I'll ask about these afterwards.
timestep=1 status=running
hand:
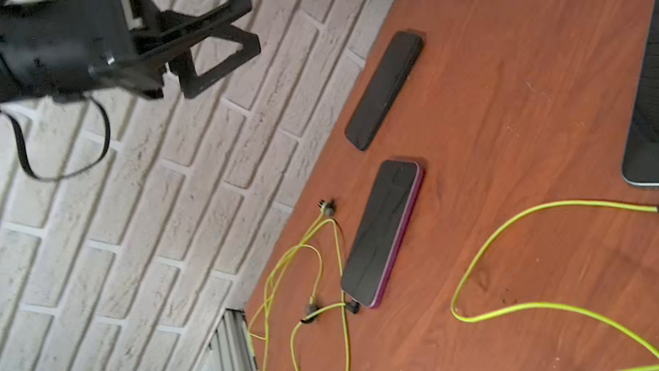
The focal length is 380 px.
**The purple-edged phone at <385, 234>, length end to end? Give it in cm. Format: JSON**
{"estimate_cm": 14.6}

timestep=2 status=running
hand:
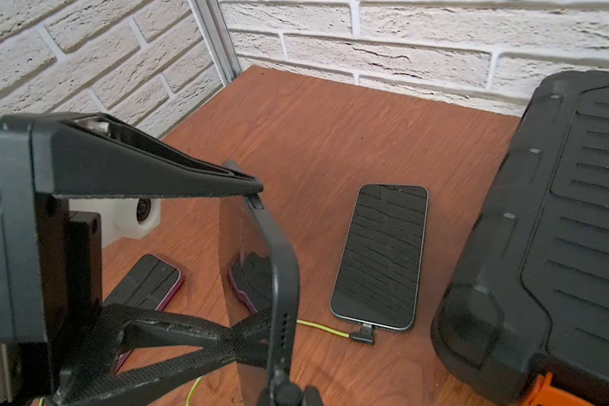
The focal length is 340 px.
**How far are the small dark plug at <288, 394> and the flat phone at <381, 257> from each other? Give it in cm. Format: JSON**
{"estimate_cm": 23.7}

